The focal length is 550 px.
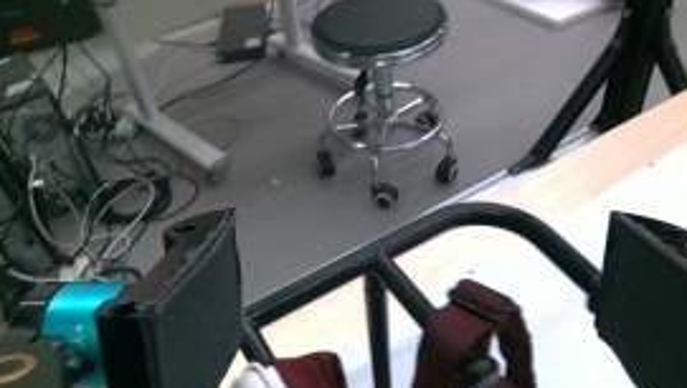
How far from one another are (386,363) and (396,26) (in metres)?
1.13

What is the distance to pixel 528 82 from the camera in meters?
1.82

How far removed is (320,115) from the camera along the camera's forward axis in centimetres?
181.4

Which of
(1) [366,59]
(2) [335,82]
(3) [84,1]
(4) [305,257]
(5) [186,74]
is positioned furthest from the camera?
(3) [84,1]

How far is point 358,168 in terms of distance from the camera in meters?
1.58

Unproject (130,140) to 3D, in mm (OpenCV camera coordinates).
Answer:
(-684, -170, 1813)

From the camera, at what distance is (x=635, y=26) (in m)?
1.32

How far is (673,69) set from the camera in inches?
53.28

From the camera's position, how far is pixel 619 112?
1486 millimetres

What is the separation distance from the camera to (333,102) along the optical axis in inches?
73.33

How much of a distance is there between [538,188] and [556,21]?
1819mm

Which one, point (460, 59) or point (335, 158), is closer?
point (335, 158)

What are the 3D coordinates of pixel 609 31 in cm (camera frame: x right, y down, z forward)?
(99.1, -60.4, 202.5)

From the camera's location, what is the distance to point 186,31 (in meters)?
2.43

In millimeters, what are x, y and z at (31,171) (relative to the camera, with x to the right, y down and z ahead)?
(-770, -55, 1394)

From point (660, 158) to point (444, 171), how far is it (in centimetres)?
97.1

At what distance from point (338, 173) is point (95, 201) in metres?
0.67

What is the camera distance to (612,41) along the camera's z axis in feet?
4.50

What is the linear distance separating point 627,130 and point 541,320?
0.909 ft

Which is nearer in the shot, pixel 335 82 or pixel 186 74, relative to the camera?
pixel 335 82

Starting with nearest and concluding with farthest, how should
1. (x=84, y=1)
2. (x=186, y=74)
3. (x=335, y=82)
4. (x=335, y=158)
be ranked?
(x=335, y=158)
(x=335, y=82)
(x=186, y=74)
(x=84, y=1)

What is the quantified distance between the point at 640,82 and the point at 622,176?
109.4 cm
